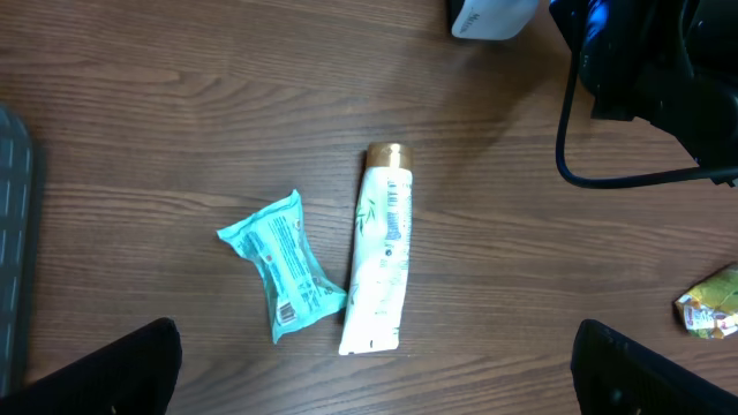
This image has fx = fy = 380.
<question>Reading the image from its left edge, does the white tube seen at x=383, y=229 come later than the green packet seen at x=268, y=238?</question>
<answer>Yes.</answer>
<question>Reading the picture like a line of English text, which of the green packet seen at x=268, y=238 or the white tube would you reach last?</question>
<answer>The white tube.</answer>
